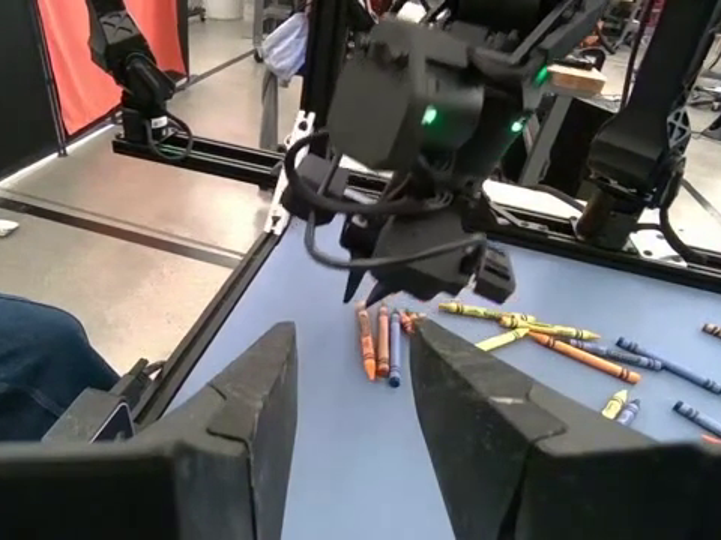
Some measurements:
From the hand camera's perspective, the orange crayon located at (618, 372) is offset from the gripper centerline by 169 mm down.
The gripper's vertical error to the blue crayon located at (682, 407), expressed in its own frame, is 181 mm down.
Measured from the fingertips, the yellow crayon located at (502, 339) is 365 mm away.
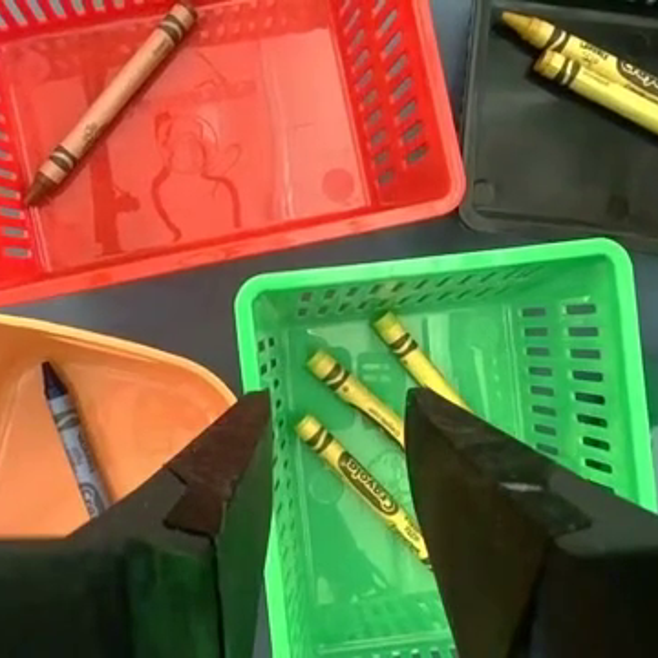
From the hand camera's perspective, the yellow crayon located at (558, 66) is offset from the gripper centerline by 68 mm up.
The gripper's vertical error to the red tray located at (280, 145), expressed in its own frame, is 41 mm up.
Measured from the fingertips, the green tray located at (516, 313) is 135 mm away.
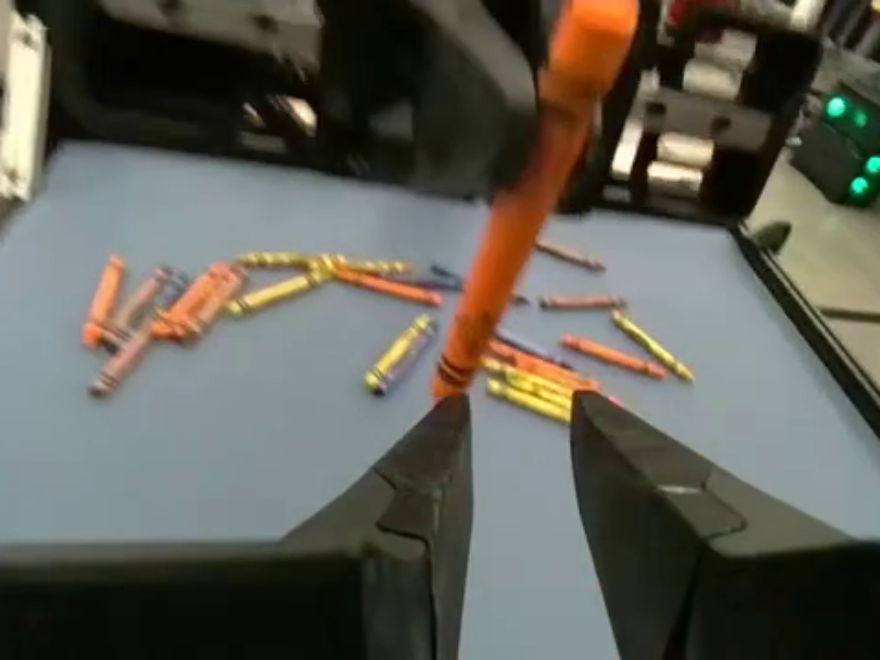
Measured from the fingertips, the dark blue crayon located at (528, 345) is 384 mm away.
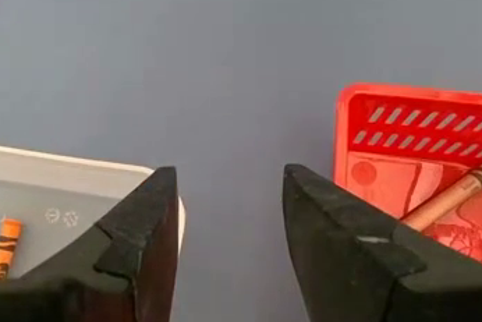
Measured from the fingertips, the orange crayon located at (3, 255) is 153 mm away.
